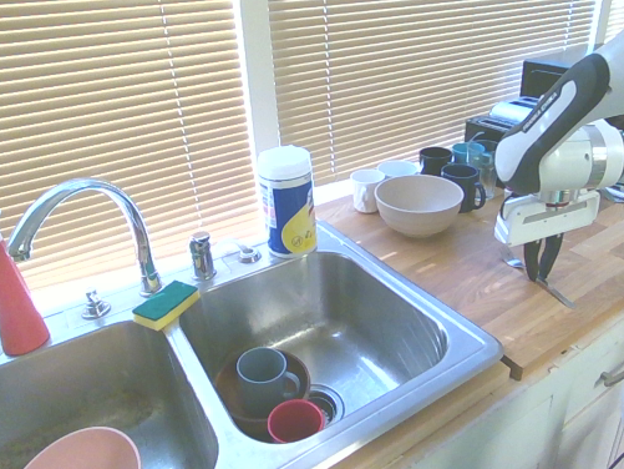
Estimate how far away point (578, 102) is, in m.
0.554
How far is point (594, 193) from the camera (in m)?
0.837
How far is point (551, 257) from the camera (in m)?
0.884
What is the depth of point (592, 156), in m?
0.671
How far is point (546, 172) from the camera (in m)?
0.673
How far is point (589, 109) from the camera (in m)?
0.552
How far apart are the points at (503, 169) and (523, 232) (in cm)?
18.0
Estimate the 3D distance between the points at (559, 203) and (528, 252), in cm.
10.7
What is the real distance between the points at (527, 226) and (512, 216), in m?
0.042
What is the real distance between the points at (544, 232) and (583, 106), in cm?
35.0
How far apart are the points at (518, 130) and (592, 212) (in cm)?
31.2
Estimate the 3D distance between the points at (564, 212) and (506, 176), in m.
0.220
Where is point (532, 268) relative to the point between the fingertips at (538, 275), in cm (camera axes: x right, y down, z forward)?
-2.4, -1.6, -2.8
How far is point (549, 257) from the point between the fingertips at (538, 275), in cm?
4.1
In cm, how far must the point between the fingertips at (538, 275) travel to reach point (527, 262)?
4.5
